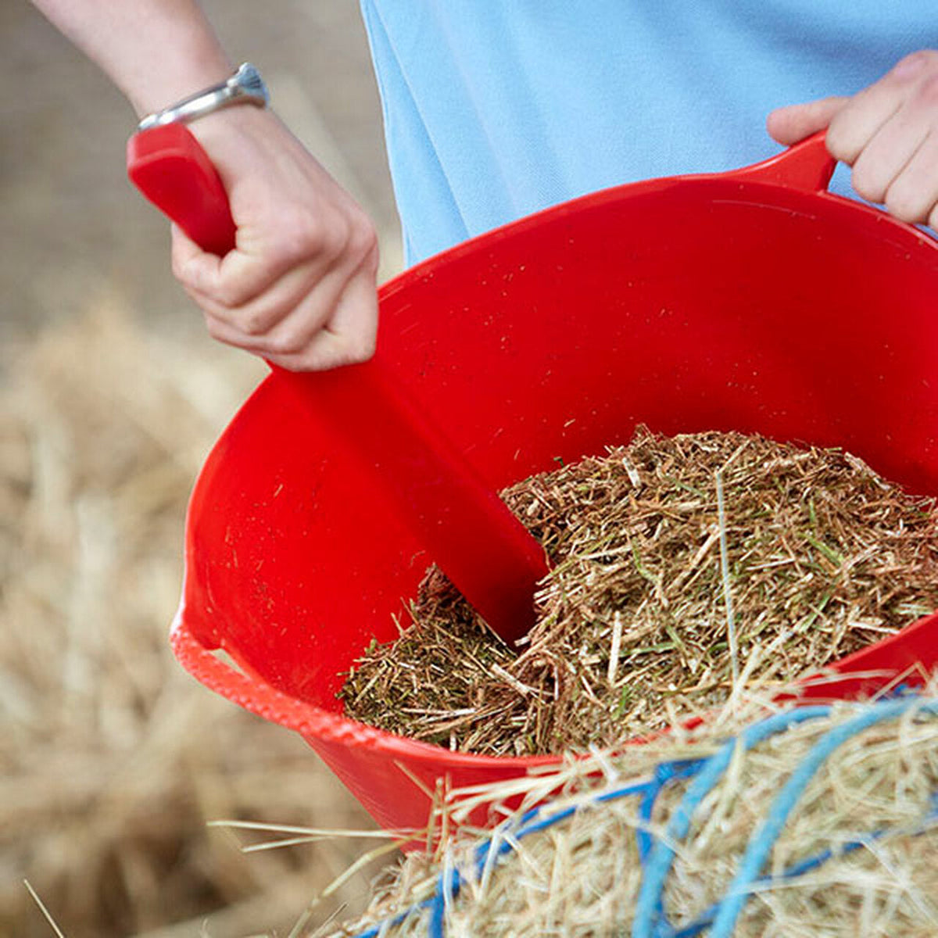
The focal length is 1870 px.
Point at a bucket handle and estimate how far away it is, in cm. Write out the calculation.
Pixel: (793, 166)
Endpoints: (724, 177), (835, 159)
Size in the image = √((835 - 724)² + (177 - 159)²) = 112 px
Real size ≈ 5.2 cm
Depth = focal length × real size / size in the image = 1870 × 5.2 / 112 = 86.8 cm
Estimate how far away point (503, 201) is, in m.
1.025
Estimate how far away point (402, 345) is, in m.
0.924
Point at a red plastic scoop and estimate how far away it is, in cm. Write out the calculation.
Pixel: (370, 417)
Endpoints: (137, 135), (531, 623)
Size in the image = √((531 - 137)² + (623 - 135)²) = 627 px
Real size ≈ 28.4 cm
Depth = focal length × real size / size in the image = 1870 × 28.4 / 627 = 84.7 cm
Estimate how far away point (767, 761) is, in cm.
62.4
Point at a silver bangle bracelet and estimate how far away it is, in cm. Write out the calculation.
Pixel: (214, 98)
Endpoints: (137, 127), (263, 81)
Size in the image = √((263 - 137)² + (127 - 81)²) = 134 px
Real size ≈ 5.2 cm
Depth = focal length × real size / size in the image = 1870 × 5.2 / 134 = 72.6 cm
